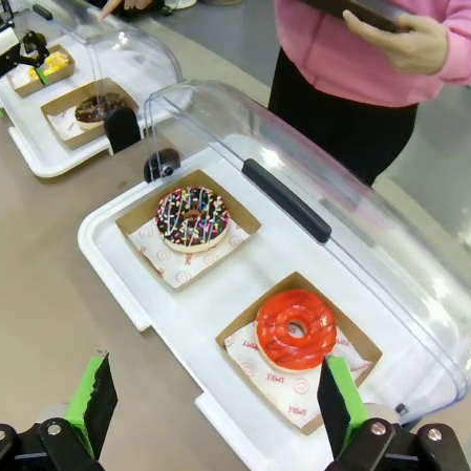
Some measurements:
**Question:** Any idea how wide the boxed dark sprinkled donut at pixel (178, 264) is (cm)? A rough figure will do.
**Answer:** Roughly 14 centimeters

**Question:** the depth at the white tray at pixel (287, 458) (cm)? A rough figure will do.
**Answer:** Roughly 36 centimeters

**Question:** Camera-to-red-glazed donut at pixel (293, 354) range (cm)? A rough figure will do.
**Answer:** Roughly 39 centimeters

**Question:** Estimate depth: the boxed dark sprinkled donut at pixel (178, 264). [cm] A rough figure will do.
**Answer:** Roughly 48 centimeters

